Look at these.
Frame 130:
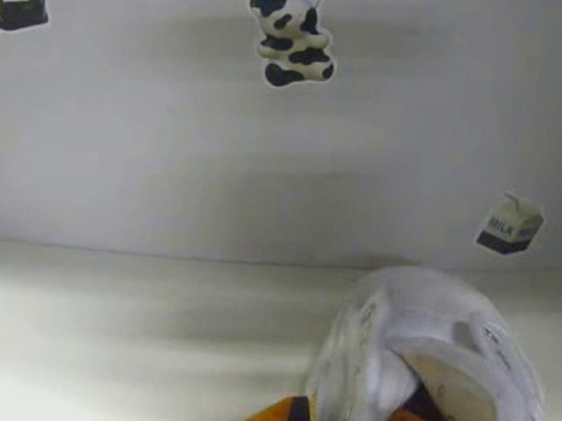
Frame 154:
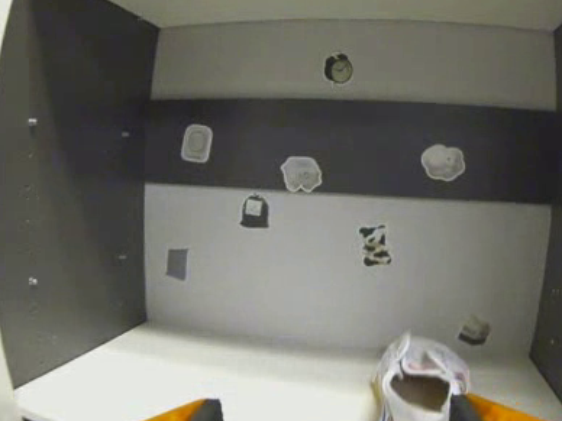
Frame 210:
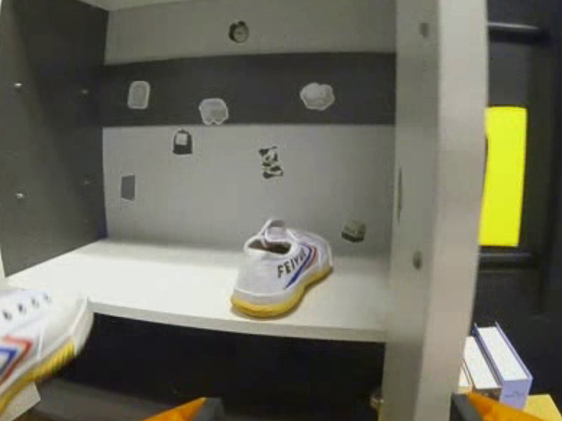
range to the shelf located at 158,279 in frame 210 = 560 mm
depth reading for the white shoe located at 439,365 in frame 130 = 131 mm
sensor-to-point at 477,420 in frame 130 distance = 115 mm
